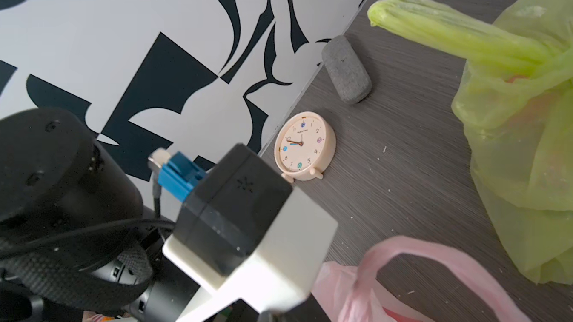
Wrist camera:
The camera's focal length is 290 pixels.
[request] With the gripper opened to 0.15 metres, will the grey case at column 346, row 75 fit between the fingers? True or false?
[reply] True.
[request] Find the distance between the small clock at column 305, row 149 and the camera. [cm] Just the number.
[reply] 54.5
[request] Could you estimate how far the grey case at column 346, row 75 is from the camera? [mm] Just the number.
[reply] 537
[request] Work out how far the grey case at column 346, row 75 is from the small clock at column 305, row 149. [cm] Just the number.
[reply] 14.9
